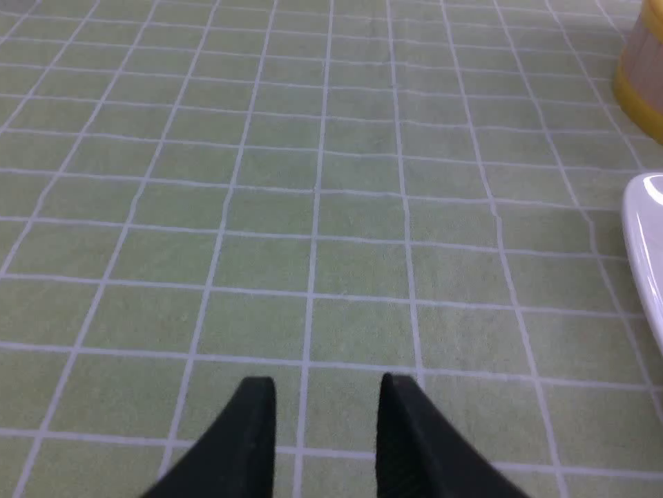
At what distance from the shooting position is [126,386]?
243mm

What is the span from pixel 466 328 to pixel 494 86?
0.224 meters

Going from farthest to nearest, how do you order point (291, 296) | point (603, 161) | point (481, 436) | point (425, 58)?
point (425, 58), point (603, 161), point (291, 296), point (481, 436)

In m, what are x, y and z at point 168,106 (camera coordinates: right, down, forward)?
(-0.104, -0.091, 0.393)

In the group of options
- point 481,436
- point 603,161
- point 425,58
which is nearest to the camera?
point 481,436

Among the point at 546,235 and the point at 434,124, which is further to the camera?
the point at 434,124

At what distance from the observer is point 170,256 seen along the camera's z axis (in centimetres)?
29.7

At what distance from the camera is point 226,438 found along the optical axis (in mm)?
89

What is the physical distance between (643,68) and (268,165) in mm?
248

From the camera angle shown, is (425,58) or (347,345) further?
(425,58)

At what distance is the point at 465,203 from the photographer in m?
0.345

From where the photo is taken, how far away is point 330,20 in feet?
1.643

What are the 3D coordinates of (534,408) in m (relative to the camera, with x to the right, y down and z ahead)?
(0.081, 0.064, 0.253)

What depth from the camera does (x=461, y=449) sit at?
89 millimetres

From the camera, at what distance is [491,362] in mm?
268

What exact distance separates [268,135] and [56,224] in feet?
0.441

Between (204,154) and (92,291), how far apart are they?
0.379ft

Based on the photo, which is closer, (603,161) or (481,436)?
(481,436)

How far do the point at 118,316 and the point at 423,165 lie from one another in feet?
0.635

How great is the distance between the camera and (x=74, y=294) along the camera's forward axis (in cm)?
27.5

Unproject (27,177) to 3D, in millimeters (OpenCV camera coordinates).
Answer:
(-164, -39, 331)

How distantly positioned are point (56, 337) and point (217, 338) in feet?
0.219

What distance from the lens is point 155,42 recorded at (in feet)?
1.488
